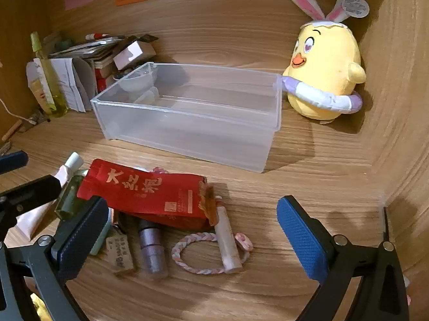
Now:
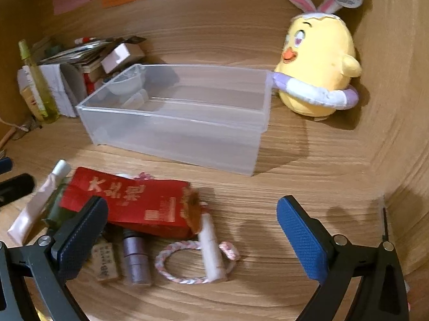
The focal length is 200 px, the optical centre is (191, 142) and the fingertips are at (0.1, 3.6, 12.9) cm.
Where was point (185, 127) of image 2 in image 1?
[197, 125]
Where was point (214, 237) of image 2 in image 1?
[229, 229]
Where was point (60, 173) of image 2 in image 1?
[72, 165]
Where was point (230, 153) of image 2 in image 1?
[242, 150]
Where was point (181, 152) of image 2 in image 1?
[193, 148]
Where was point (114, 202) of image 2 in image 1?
[132, 193]
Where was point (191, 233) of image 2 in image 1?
[208, 224]
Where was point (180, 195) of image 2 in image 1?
[197, 188]
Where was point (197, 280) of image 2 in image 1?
[213, 271]
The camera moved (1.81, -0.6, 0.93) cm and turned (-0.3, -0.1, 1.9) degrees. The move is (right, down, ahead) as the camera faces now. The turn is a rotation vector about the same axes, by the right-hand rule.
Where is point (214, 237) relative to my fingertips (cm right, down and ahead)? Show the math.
Same point in image 1: (229, 229)
Lens distortion: too large to triangulate
Depth by eye ≈ 16.1 cm
Right of the camera ≈ 2.0 cm
Down from the camera ≈ 8.4 cm
From the fingertips = (right, down, depth) - fingertips = (2.0, 8.4, 16.1) - (0.1, 3.6, 12.9) = (1.9, 4.8, 3.2) cm
Would the fingertips close on that exact spot? no
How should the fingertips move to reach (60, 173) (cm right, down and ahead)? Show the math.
Same point in image 1: (72, 165)
Lens distortion: too large to triangulate
Depth by eye ≈ 22.4 cm
Right of the camera ≈ -17.6 cm
Down from the camera ≈ 4.2 cm
From the fingertips = (right, down, depth) - fingertips = (-17.6, 4.2, 22.4) - (0.1, 3.6, 12.9) = (-17.7, 0.6, 9.5) cm
Would the fingertips close on that exact spot? no
